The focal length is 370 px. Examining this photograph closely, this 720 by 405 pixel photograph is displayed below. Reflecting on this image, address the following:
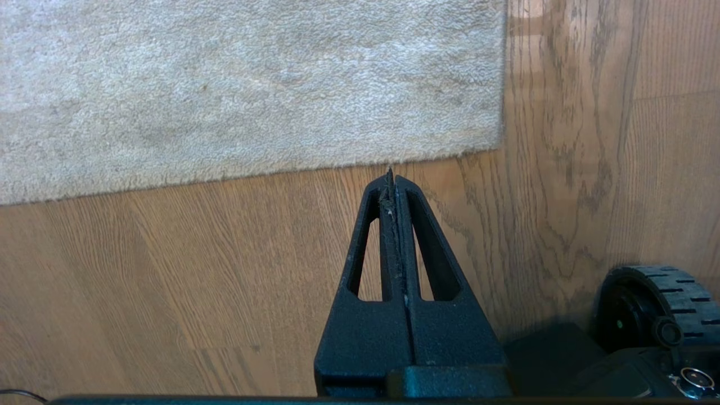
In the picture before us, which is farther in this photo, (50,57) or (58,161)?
(58,161)

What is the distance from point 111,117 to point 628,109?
2.029 feet

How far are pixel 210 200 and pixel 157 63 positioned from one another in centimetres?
17.5

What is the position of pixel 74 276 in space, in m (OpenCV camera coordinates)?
(-0.439, 0.101, 0.556)

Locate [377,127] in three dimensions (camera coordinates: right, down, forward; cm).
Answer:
(2.0, -9.6, 42.3)

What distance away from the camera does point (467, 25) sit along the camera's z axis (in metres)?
0.378

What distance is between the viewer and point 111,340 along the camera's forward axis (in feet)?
1.983

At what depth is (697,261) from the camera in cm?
49.8

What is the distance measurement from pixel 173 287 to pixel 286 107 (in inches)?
13.21

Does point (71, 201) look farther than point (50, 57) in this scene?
Yes

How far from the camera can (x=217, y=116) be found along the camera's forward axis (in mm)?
433

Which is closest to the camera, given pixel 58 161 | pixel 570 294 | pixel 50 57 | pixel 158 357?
pixel 50 57

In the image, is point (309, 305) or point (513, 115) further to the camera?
point (309, 305)

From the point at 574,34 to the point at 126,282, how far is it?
2.247 feet

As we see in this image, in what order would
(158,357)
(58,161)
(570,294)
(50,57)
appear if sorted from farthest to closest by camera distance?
1. (158,357)
2. (570,294)
3. (58,161)
4. (50,57)

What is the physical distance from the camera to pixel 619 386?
1.045 ft

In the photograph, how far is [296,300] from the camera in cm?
55.1

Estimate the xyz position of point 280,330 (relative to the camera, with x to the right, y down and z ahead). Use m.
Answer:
(-0.125, 0.189, 0.575)

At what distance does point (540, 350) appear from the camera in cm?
51.2

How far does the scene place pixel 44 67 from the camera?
0.419m

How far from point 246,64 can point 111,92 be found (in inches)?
6.68

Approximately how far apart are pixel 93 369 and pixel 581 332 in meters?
0.799

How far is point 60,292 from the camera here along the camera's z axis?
0.571 metres
